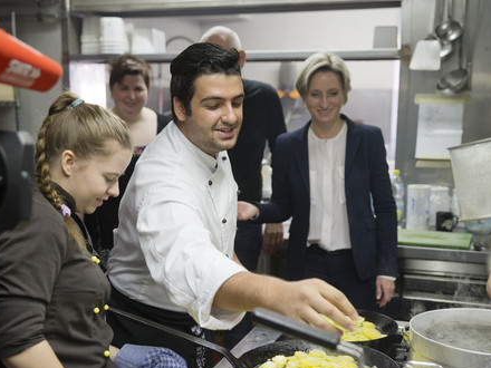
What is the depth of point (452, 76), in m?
3.455
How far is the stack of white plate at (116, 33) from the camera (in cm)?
390.6
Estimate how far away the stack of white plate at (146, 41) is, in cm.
393.8
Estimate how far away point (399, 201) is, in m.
3.617
